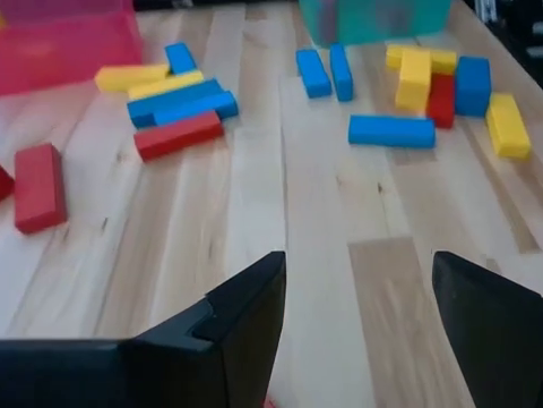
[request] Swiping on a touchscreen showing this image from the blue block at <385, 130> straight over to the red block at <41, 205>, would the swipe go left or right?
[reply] Left
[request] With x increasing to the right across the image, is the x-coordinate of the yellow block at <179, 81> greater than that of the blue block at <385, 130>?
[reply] No
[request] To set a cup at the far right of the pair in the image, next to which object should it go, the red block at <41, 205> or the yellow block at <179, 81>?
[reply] The yellow block
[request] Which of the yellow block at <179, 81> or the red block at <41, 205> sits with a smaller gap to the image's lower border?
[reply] The red block
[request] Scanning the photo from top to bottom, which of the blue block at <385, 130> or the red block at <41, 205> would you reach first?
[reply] The blue block
